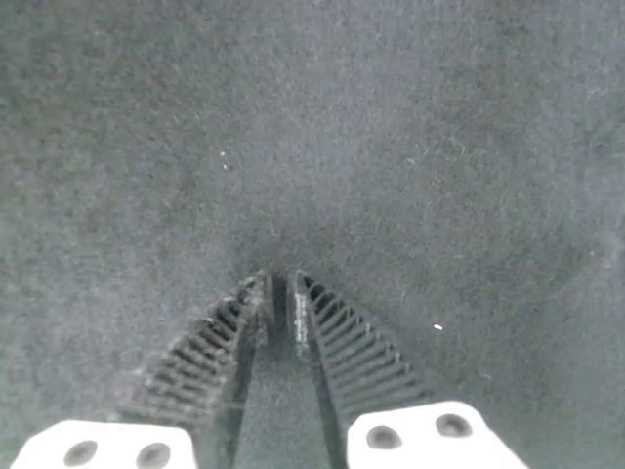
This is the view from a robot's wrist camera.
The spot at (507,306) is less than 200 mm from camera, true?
Yes
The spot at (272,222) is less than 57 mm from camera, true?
No
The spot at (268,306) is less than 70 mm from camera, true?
No
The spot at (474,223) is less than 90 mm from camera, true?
No
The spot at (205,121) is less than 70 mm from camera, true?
No
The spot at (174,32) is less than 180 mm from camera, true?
Yes
